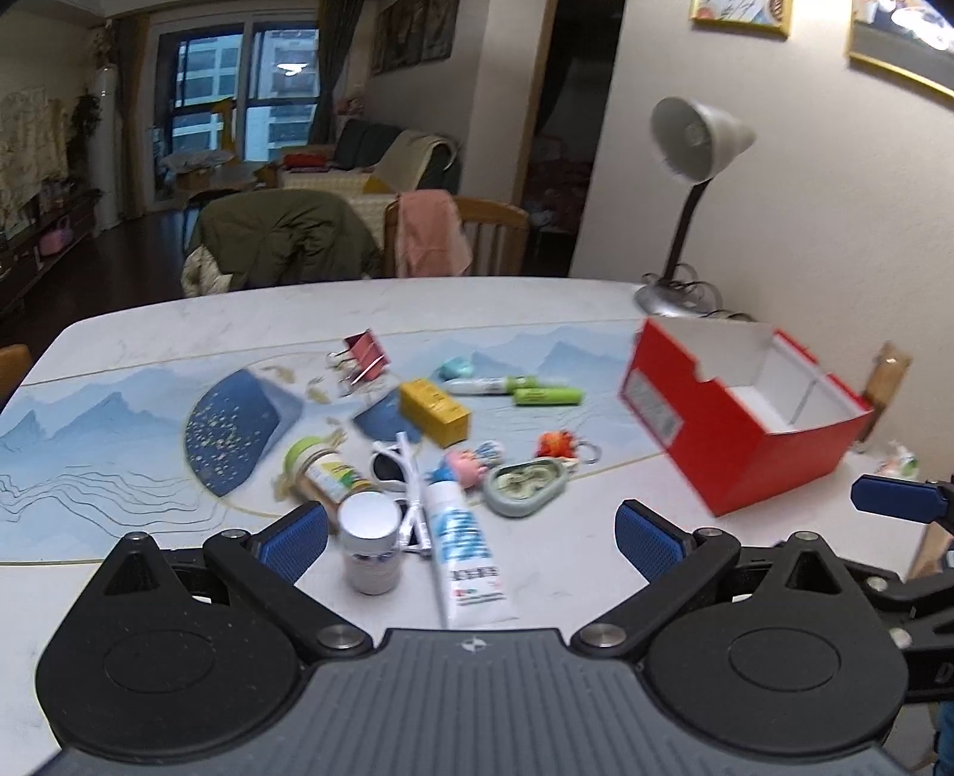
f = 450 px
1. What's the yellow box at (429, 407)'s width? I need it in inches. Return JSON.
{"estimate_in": 1.7}
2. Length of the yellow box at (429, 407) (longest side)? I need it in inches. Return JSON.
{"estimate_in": 3.3}
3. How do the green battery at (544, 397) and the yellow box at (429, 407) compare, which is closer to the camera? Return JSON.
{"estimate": "yellow box"}
